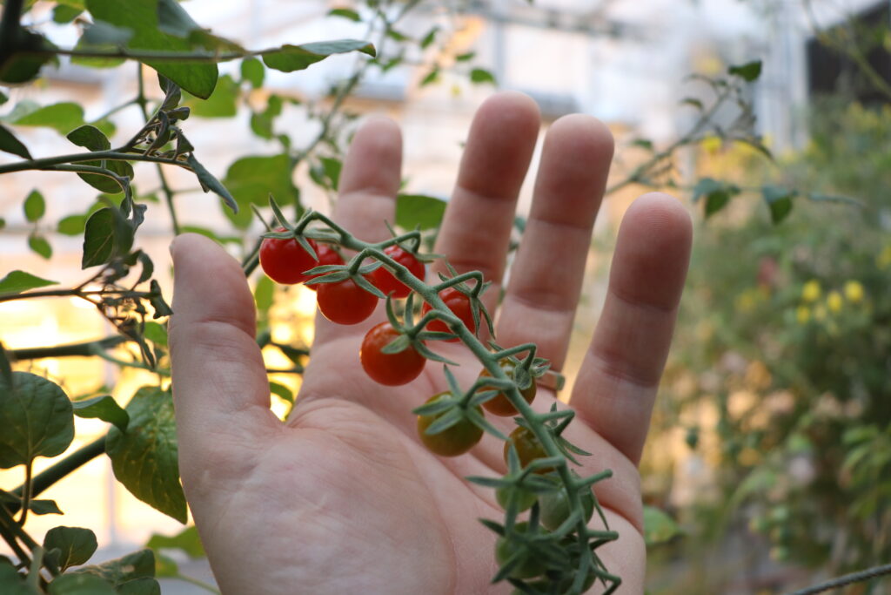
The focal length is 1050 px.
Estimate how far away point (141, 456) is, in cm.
27.2
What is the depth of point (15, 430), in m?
0.23
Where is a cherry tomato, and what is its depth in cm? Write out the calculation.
Pixel: (388, 361)
Opposite edges: (365, 337), (413, 379)
Span in the image = √((413 − 365)² + (379 − 337)²) = 64 px
Physical span ≈ 1.4 cm
Depth = focal length × physical span ÷ span in the image = 1050 × 1.4 ÷ 64 = 23.0 cm
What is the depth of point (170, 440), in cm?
27.9
